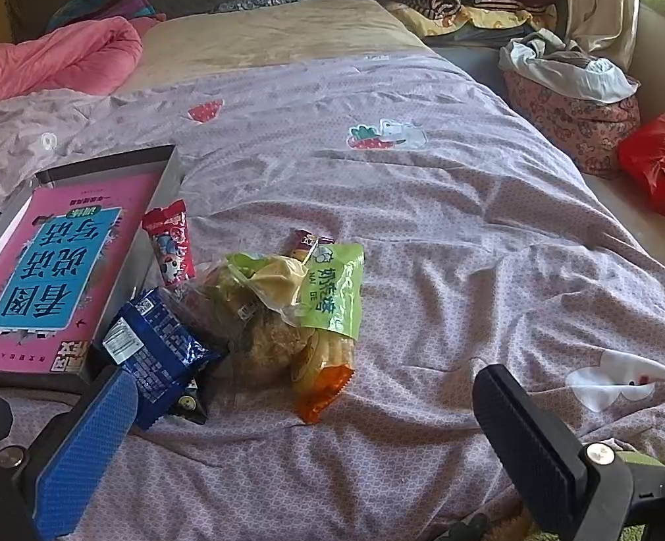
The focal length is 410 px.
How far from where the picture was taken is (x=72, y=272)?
326 mm

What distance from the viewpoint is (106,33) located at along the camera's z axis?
2.817 ft

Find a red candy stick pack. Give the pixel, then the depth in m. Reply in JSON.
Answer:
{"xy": [170, 245], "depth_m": 0.276}

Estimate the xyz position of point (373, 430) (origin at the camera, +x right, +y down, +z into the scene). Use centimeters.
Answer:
(2.5, 9.3, 22.1)

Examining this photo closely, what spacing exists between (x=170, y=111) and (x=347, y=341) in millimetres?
536

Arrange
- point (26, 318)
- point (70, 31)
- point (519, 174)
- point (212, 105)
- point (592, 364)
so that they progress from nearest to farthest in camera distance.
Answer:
point (592, 364)
point (26, 318)
point (519, 174)
point (212, 105)
point (70, 31)

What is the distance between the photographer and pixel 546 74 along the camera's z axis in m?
1.13

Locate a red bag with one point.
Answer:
[664, 163]

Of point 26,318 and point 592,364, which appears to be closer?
point 592,364

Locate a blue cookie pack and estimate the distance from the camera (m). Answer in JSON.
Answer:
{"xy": [154, 350], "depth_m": 0.227}

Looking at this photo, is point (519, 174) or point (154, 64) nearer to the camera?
point (519, 174)

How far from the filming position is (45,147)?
0.53 meters

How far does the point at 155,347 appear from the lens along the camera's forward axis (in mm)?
228

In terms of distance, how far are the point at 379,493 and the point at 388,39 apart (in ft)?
3.22

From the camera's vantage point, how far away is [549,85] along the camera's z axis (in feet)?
3.66

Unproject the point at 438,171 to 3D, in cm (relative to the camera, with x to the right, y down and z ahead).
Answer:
(10.5, -9.6, 37.9)

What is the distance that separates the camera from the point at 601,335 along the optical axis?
246 mm

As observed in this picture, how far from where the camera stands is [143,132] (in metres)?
0.54

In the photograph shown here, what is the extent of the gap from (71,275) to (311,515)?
299mm

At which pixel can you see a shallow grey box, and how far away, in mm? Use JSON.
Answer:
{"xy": [164, 176], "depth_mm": 380}

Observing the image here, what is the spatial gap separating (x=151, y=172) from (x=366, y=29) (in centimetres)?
81.0
